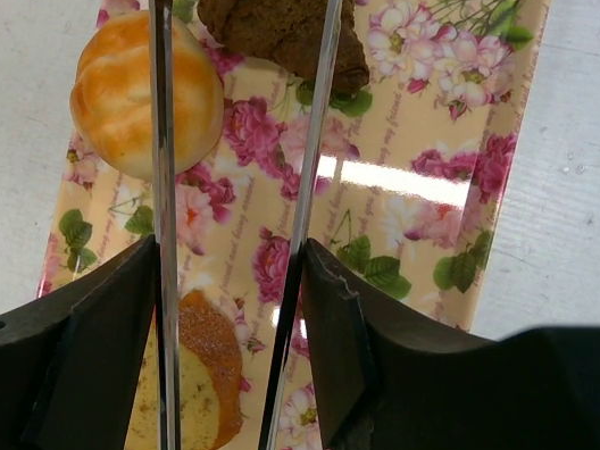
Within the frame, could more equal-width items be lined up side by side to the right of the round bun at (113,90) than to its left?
Yes

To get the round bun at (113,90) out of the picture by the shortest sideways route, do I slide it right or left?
Left

